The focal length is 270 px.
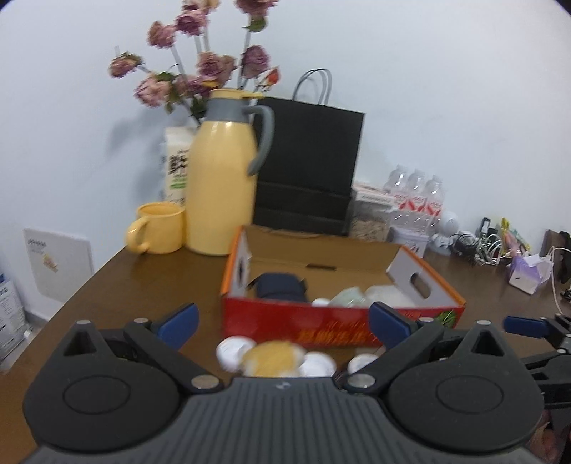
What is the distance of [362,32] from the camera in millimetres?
559

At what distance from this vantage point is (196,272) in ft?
1.427

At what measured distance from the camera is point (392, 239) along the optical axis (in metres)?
0.660

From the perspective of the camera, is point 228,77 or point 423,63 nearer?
point 228,77

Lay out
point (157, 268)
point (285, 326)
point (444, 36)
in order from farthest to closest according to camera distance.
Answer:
1. point (444, 36)
2. point (157, 268)
3. point (285, 326)

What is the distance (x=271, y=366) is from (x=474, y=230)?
903mm

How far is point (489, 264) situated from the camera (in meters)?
0.696

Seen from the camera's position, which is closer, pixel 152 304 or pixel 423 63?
pixel 152 304

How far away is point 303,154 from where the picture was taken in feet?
1.934

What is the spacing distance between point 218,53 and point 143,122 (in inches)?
11.40

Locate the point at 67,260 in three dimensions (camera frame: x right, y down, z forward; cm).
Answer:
(-84.2, 8.6, 78.2)

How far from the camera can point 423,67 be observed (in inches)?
23.27

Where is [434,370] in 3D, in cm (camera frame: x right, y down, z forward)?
(4.0, 3.5, 5.7)

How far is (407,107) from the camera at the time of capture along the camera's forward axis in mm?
642

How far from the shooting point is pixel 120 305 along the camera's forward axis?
315mm

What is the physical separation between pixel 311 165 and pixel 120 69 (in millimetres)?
515

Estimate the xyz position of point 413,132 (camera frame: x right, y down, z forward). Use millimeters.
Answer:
(378, -309, 668)

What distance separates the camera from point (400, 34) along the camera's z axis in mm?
554

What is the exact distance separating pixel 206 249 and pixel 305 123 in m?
0.352

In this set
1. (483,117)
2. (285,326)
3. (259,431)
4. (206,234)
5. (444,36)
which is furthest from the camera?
(483,117)

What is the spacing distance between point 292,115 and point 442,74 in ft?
1.697

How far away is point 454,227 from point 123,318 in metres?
0.849
